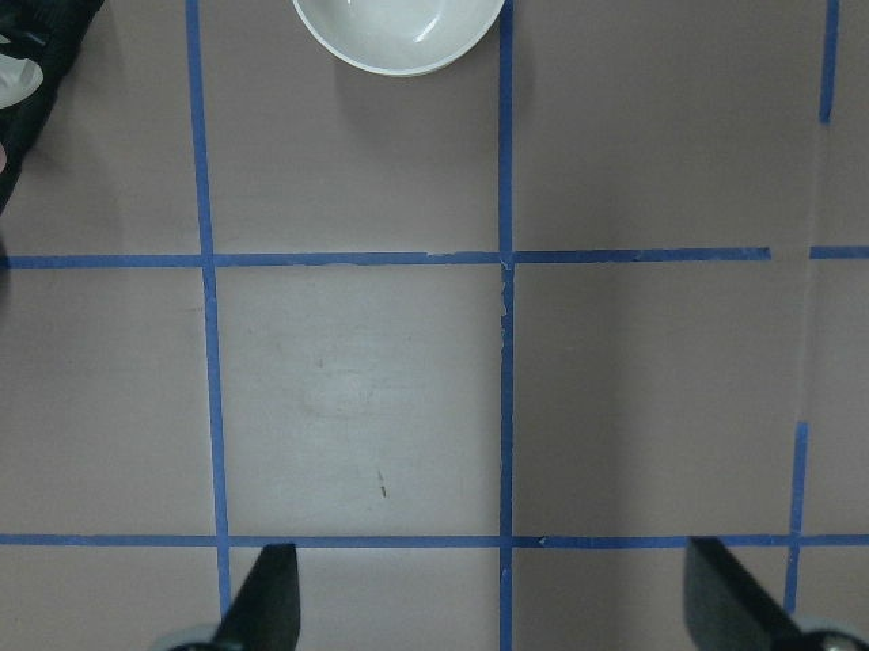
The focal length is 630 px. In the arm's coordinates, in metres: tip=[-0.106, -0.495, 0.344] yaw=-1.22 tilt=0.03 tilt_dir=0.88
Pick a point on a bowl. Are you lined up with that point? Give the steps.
Bowl: at (384, 37)
Going straight down, the gripper lands at: (463, 361)
Error right in the image ≈ -0.056 m
Error up in the image ≈ 0.251 m
Image right, in the arm's axes = (cos(yaw), sin(yaw)) = (cos(-1.22), sin(-1.22)) = (0.344, -0.939)
Image up, in the arm's axes = (-sin(yaw), cos(yaw)) = (0.939, 0.344)
Move = error right · image right + error up · image up = -0.056 · (0.344, -0.939) + 0.251 · (0.939, 0.344) = (0.216, 0.139) m
Goal = tip + move = (-0.106, -0.495) + (0.216, 0.139) = (0.110, -0.356) m
Length of the move = √(0.216² + 0.139²) = 0.257 m
Lined up (within 0.02 m)? 0.257 ≥ 0.02, so no
